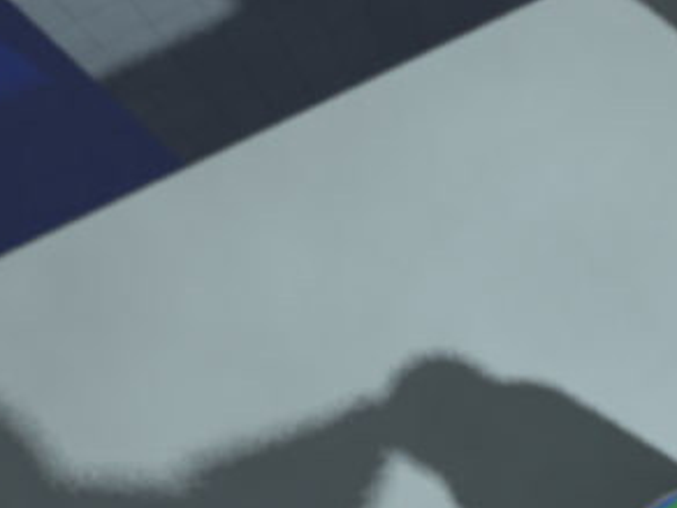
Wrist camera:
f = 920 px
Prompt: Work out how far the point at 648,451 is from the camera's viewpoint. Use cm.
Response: 25.3 cm

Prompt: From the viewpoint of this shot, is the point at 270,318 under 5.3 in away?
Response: Nope

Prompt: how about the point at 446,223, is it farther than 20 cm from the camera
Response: Yep

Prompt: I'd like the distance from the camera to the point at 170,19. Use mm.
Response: 813 mm

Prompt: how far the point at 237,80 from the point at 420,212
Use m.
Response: 0.696 m

